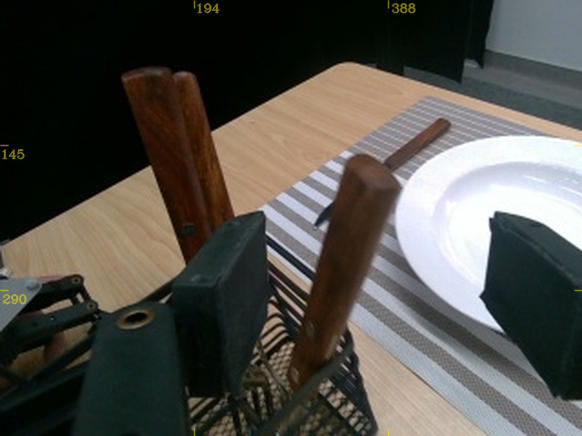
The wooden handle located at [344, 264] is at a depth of eleven centimetres.
